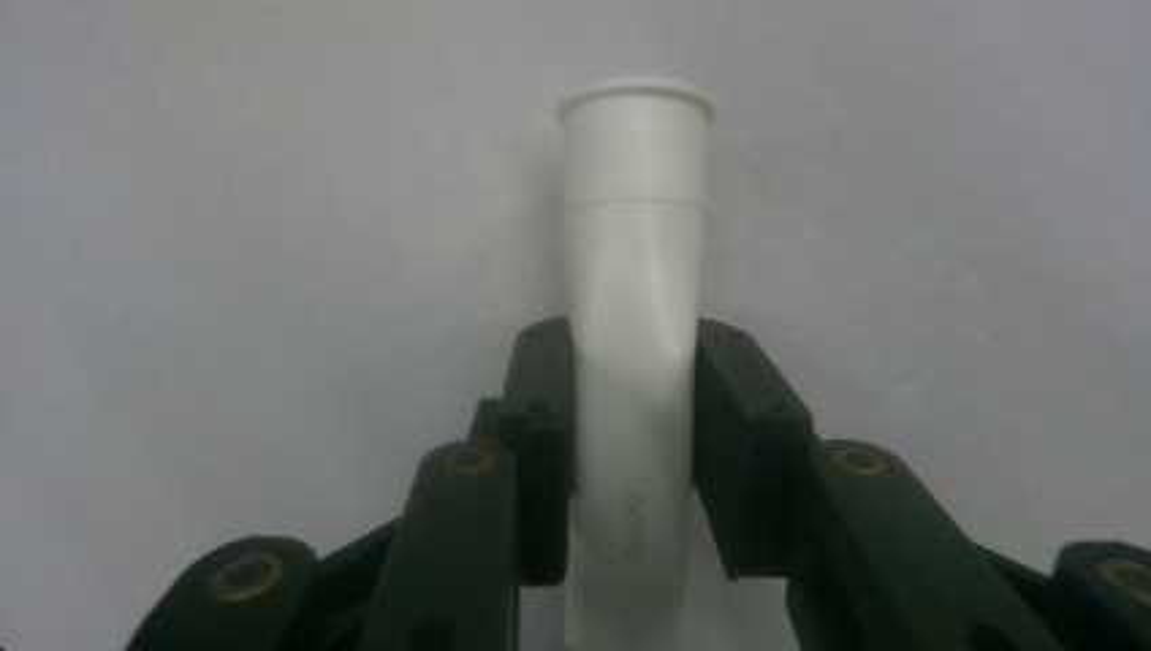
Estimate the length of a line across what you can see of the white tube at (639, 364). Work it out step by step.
Real size ≈ 1.7 cm
Edge pixels: (574, 364), (693, 364)
Size in the image = 693 - 574 = 119 px
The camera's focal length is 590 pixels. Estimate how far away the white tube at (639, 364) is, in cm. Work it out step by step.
Distance from the camera = focal length · real size / size in the image = 590 · 1.7 / 119 = 8.4 cm
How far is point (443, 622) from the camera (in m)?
0.047
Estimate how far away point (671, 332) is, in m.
0.079
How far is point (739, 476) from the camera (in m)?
0.072
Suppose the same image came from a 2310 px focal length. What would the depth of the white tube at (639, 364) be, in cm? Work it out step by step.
Distance from the camera = focal length · real size / size in the image = 2310 · 1.7 / 119 = 33.0 cm
